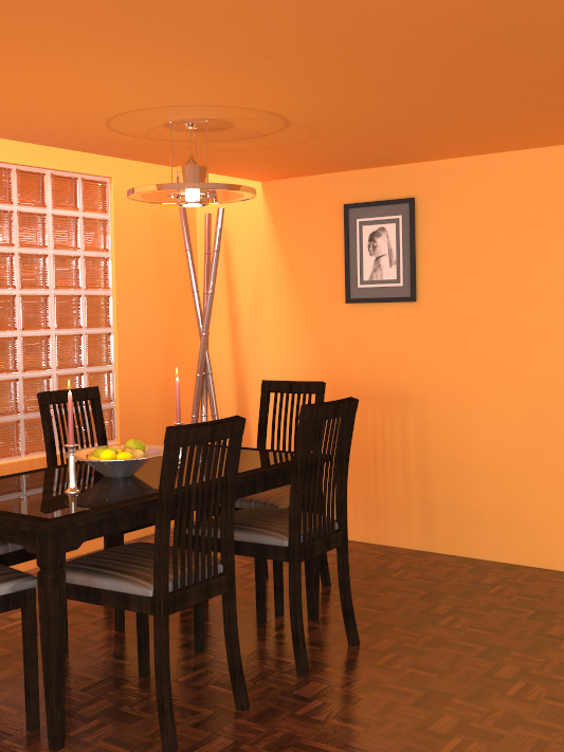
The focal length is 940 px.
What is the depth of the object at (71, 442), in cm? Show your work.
Opposite edges: (70, 389), (73, 496)
True size ≈ 30.1 cm
Size in pixels = sqrt((73 - 70)^2 + (496 - 389)^2) = 107 px
Depth = focal length * true size / size in pixels = 940 * 30.1 / 107 = 264.4 cm
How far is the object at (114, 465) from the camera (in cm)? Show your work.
Opposite edges: (75, 460), (162, 455)
True size ≈ 26.8 cm
Size in pixels = sqrt((162 - 75)^2 + (460 - 455)^2) = 87 px
Depth = focal length * true size / size in pixels = 940 * 26.8 / 87 = 289.6 cm
